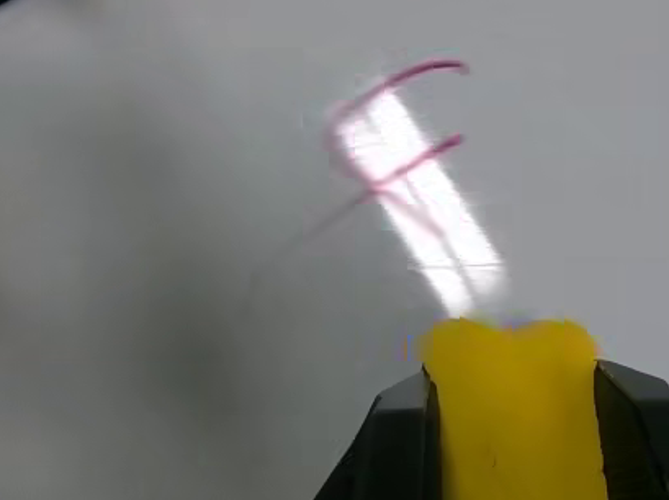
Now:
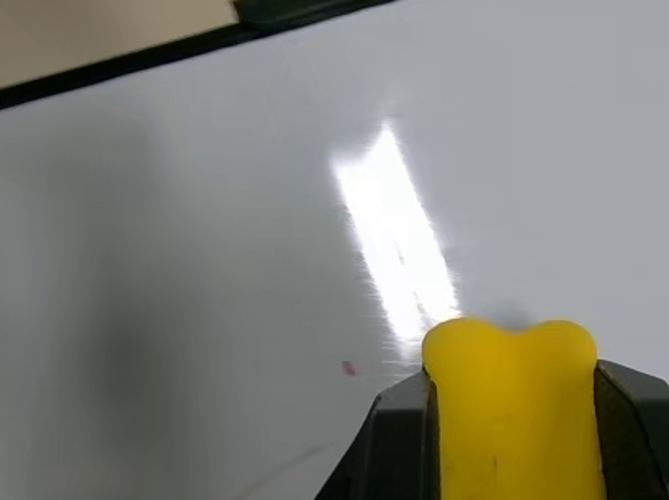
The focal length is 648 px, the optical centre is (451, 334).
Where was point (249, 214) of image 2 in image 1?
[243, 47]
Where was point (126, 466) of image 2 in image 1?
[177, 269]
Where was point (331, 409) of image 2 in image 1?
[343, 196]
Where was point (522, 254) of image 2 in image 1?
[492, 35]
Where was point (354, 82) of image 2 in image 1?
out of view
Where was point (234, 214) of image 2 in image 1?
[231, 50]
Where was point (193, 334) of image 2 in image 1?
[214, 154]
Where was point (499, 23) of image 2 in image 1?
out of view
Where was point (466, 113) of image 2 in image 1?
out of view
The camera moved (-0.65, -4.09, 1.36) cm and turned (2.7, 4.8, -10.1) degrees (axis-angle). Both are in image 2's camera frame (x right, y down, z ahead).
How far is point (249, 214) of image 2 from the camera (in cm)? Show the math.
Match in image 1: (243, 47)
Lens distortion: small
Without the rotation = (243, 47) rotated by (-2.7, -4.8, 10.1) degrees = (239, 39)
Shift in y = 39 − 214 = -175 px
Pixels from centre = 39 − 334 = -295 px
Depth = (focal length × move down − pixels from centre × move ahead) / shift = (648 × (-4.09) − (-295) × 1.36) / (-175) = (-2650.32 − (-401.2)) / (-175) = -2249.12 / (-175) = 12.9 cm
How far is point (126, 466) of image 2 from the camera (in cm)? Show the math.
Match in image 1: (177, 269)
Lens distortion: small
Without the rotation = (177, 269) rotated by (-2.7, -4.8, 10.1) degrees = (126, 244)
Shift in y = 244 − 466 = -222 px
Pixels from centre = 244 − 334 = -90 px
Depth = (focal length × move down − pixels from centre × move ahead) / shift = (648 × (-4.09) − (-90) × 1.36) / (-222) = (-2650.32 − (-122.4)) / (-222) = -2527.92 / (-222) = 11.4 cm
